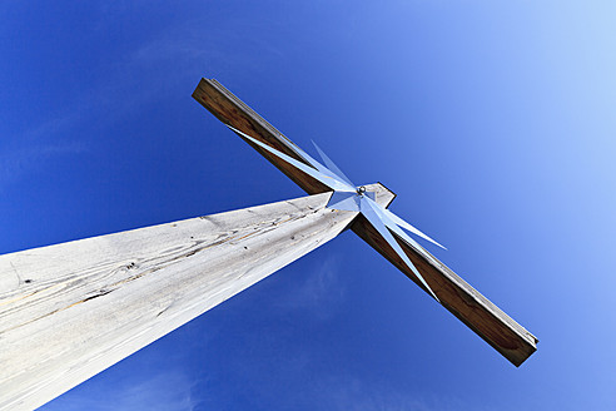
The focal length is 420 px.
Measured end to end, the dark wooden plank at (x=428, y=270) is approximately 8 feet.
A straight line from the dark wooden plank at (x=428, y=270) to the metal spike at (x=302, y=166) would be 3 feet long.
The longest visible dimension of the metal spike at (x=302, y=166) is 3 feet.
